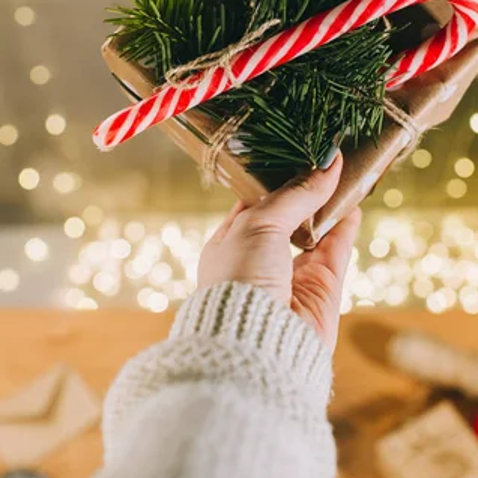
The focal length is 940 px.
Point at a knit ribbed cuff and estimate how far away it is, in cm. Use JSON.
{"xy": [230, 358], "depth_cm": 37.1}
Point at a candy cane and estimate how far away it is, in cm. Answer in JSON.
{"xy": [307, 42], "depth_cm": 40.9}
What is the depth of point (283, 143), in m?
0.450
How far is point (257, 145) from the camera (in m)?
0.450
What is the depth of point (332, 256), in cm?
52.2
